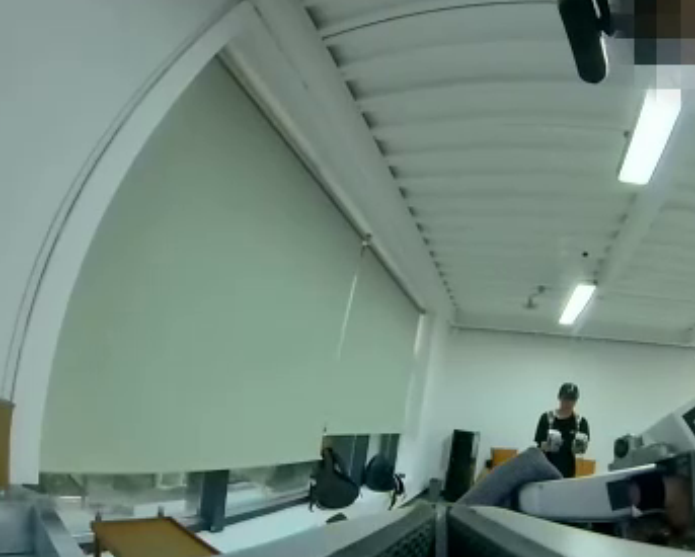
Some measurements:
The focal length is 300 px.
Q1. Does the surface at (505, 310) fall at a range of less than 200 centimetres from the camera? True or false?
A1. false

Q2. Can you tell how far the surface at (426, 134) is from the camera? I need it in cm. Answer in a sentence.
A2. Measured from the camera, the surface at (426, 134) is 215.7 centimetres away.

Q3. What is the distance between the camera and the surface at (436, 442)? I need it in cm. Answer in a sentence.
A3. Along the camera's viewing axis, the surface at (436, 442) is 395.5 centimetres out.

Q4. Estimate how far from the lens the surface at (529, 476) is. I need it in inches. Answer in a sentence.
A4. The z-distance from the camera to the surface at (529, 476) is 6.1 inches.

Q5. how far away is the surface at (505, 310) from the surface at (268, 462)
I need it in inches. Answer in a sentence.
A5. The surface at (268, 462) and the surface at (505, 310) sit about 162.2 inches from each other.

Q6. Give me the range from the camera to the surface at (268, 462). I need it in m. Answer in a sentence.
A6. The z-distance from the camera to the surface at (268, 462) is 1.676 metres.

